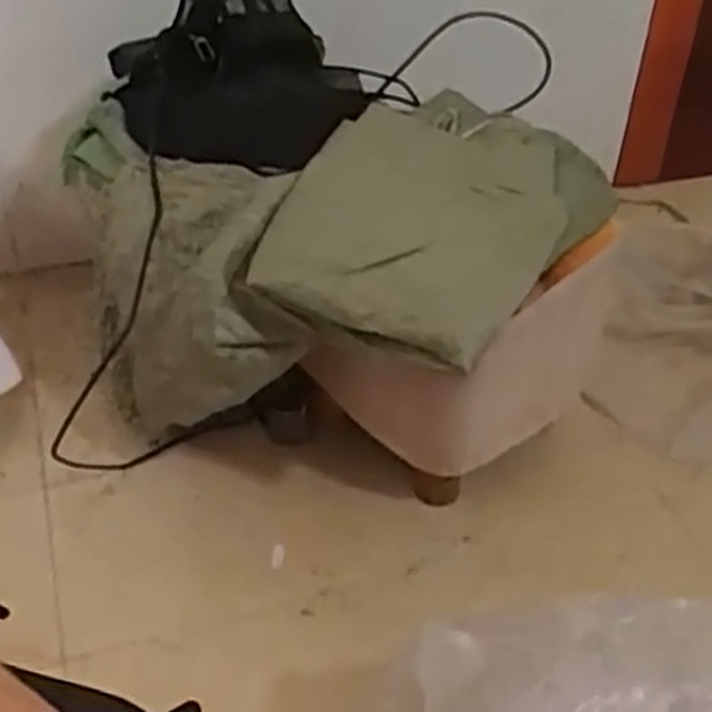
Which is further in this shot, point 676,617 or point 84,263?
point 84,263

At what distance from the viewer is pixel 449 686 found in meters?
0.618

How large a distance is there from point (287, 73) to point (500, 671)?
0.586 m

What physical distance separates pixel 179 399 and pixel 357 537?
21.7cm

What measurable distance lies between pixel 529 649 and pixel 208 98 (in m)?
0.600

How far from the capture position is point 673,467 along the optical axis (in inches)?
37.82

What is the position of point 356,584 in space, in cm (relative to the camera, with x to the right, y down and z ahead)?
(0.0, 21.1, 87.3)

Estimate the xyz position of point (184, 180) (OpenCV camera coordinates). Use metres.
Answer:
(-0.158, -0.162, 0.870)

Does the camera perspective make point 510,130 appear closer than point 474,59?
Yes

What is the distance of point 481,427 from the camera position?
2.713 feet

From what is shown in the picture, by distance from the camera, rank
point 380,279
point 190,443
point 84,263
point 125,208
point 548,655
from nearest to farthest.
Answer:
point 548,655 < point 380,279 < point 125,208 < point 190,443 < point 84,263

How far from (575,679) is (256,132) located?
1.951ft

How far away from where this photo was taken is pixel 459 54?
1087 mm

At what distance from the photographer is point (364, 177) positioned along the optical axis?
2.812 ft

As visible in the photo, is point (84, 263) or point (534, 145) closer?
point (534, 145)

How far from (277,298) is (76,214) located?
0.425 meters

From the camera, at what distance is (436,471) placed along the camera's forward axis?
2.903 ft

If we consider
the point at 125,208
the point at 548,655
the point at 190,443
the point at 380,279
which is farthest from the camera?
the point at 190,443

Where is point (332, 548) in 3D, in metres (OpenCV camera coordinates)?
(-0.022, 0.181, 0.889)

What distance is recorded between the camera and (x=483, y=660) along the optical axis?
62.0 cm

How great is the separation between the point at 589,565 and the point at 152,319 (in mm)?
472

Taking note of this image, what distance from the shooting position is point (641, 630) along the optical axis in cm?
61.4

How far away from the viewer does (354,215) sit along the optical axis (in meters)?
0.821
